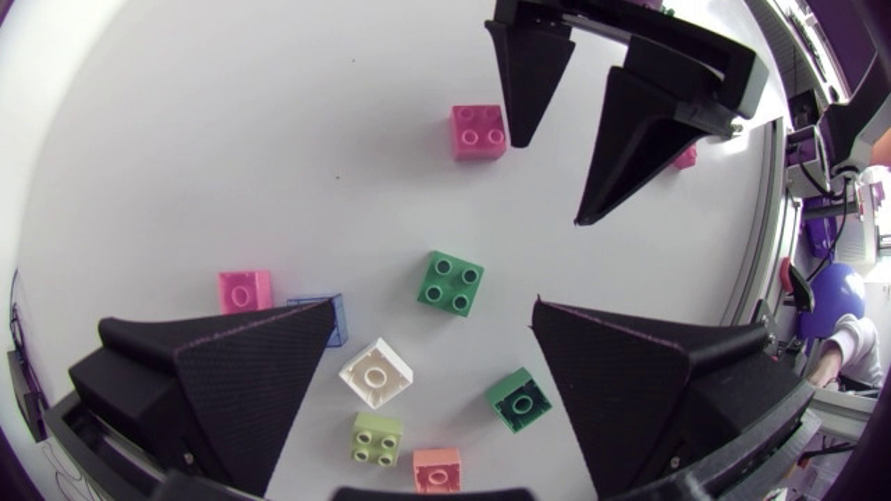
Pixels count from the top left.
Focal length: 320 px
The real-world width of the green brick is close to 1.3 inches.
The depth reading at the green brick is 7.0 inches.
